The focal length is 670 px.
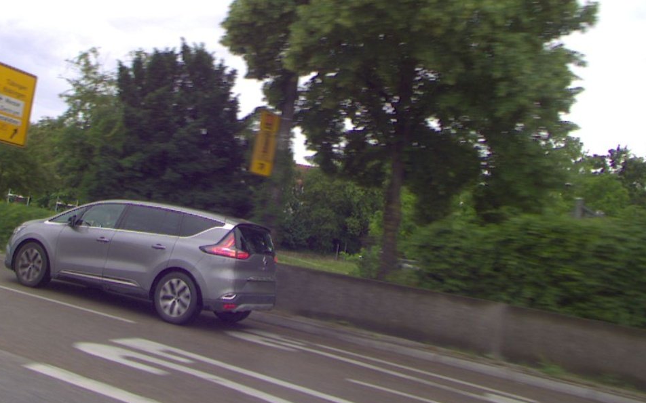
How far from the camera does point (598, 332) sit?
1055 cm

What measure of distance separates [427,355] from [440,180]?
721 cm

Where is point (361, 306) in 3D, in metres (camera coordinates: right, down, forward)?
(0.61, 1.73, 11.77)

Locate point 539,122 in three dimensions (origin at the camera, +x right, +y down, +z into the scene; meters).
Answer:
(4.12, -1.48, 13.93)

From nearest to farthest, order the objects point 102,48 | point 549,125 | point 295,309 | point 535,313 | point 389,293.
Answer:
point 295,309
point 535,313
point 389,293
point 549,125
point 102,48

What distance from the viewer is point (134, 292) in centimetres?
956

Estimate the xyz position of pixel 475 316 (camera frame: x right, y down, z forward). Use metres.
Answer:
(2.32, 1.74, 11.09)

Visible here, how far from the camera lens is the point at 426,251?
12108 millimetres

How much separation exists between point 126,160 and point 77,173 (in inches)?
122

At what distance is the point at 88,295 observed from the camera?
10.7 metres

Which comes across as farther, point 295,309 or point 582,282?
point 582,282

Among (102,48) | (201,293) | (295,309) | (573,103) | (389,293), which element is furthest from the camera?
(102,48)

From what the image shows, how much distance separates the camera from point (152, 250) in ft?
31.2

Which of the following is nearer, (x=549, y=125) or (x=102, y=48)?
(x=549, y=125)

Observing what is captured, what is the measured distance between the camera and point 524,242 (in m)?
11.4

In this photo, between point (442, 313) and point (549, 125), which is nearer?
point (442, 313)

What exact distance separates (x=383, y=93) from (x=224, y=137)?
374 cm

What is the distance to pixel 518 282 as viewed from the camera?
11.6m

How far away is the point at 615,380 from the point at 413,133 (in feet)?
21.8

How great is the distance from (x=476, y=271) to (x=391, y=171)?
389cm

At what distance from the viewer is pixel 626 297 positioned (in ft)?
36.1

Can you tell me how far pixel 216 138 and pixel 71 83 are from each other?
17.4ft

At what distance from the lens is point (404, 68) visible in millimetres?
13990
